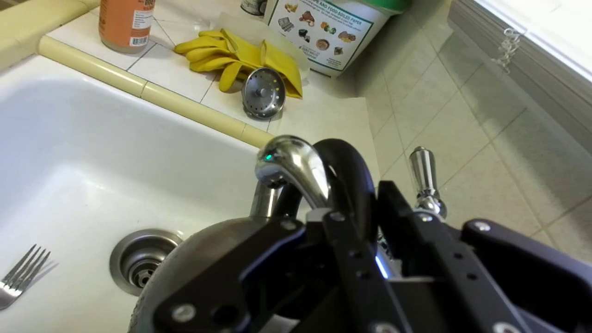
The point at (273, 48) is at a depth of sixty-five centimetres.
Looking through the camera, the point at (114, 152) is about fifty-one centimetres away.
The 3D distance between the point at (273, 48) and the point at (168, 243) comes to forty centimetres.
